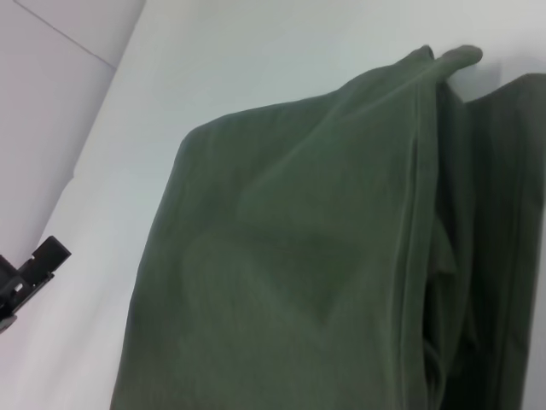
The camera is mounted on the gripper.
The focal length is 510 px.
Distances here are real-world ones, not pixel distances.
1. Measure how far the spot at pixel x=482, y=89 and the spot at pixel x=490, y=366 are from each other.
14.4 cm
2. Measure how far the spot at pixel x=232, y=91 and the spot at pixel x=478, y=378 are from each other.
37.9 cm
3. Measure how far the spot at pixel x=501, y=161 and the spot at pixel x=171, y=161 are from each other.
37.9 cm
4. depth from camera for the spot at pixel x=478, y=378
20.8 cm
